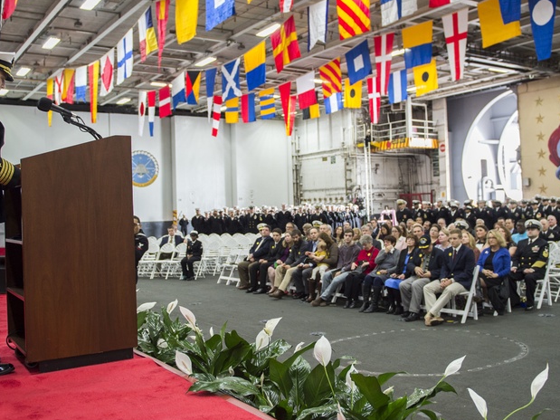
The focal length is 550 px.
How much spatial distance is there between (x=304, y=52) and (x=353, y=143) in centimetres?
867

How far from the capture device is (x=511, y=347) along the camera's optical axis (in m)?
5.57

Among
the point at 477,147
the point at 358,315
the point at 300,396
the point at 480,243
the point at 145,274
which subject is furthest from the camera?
the point at 477,147

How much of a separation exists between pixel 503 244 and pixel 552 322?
1.19m

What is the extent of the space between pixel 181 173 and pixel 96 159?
76.5 feet

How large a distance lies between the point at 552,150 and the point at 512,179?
315 inches

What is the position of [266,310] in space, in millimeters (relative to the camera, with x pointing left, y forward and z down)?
(206, 8567, 1533)

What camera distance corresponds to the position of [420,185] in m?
27.1

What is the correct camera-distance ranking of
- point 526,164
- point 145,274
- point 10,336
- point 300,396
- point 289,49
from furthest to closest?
1. point 526,164
2. point 145,274
3. point 289,49
4. point 10,336
5. point 300,396

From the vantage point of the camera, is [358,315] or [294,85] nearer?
[358,315]

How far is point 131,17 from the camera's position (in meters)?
14.2

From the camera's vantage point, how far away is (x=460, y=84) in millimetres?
22890

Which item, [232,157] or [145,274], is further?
[232,157]

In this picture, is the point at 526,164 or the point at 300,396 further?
the point at 526,164

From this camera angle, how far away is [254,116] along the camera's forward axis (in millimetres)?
15938

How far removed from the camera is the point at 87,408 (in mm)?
2129

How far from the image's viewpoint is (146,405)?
2.16m

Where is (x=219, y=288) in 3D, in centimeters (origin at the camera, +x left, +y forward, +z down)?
(123, 1134, 159)

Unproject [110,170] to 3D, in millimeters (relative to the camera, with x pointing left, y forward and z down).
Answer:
(841, 2761, -197)

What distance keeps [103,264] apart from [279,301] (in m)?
6.94

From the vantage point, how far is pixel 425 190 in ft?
88.3

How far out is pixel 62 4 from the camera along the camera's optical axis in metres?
12.6

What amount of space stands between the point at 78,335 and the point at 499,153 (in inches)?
1030
